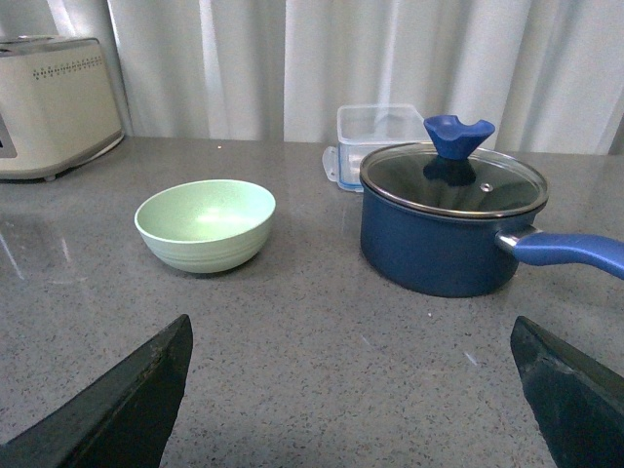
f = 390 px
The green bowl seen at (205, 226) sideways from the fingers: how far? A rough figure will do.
left by 13 cm
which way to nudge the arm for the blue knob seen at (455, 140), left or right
right
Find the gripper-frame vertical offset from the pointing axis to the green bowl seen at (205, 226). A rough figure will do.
down by 14 cm
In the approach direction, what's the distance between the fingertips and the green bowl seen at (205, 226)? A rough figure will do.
around 31 cm
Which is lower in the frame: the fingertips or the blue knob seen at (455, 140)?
the fingertips
